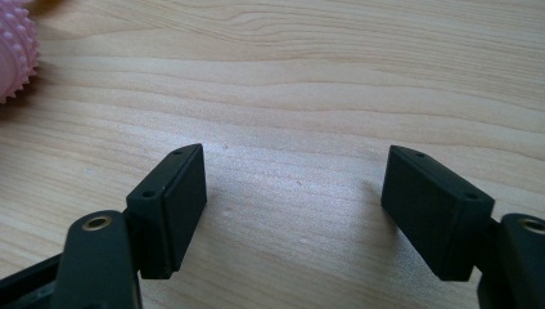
Relative to the camera, the point at (52,142) sits at a depth of 4.6 in.
The z-distance from the camera to the point at (428,294) is 3.5 in.
Of the point at (285,184) and the point at (420,40), the more remote from the camera is the point at (420,40).
Measured from the camera, the point at (285,152) is 4.5 in away.
Relative to the camera, the point at (357,222) sits at a depth of 3.9 in.
The image puts the point at (429,149) at a depth of 4.5 in.
From the point at (357,222) to the point at (420,40) it is 4.2 in.
